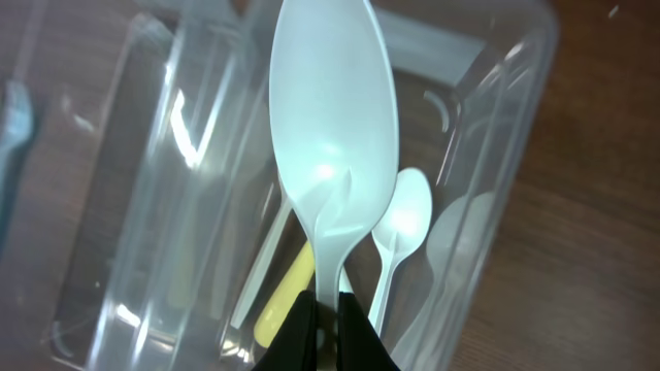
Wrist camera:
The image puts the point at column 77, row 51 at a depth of 27.6 centimetres.
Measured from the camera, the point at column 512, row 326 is 22.7 centimetres away.
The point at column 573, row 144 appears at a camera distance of 22.7 centimetres.
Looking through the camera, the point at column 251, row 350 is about 24.8 centimetres away.
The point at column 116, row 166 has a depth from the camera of 26.8 centimetres.
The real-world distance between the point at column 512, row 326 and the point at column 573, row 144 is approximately 13.1 centimetres.
